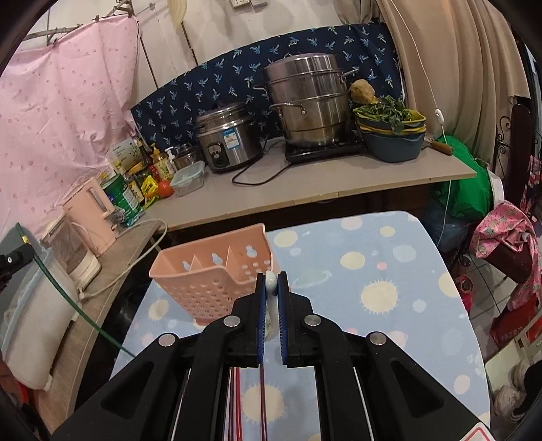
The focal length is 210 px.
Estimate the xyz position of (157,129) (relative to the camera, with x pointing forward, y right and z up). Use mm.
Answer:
(992, -667, 572)

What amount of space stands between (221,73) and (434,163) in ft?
3.188

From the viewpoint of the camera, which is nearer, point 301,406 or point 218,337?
point 218,337

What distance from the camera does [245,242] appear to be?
304mm

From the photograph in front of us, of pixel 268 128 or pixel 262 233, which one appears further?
pixel 268 128

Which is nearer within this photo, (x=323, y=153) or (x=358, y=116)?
(x=358, y=116)

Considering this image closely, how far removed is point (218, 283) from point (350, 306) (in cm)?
20.2

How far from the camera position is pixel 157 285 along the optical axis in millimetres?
474

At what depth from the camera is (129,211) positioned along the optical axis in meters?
0.715

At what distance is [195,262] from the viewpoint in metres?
0.319

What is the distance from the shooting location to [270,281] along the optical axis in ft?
0.394

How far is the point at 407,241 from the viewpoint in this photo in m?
0.357

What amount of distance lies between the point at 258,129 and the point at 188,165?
40.6cm

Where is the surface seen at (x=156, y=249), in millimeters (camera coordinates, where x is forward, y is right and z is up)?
(663, -411, -76)

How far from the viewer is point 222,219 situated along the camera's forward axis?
585 mm

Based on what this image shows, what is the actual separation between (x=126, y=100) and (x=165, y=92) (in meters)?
0.260

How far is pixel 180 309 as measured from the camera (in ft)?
1.292
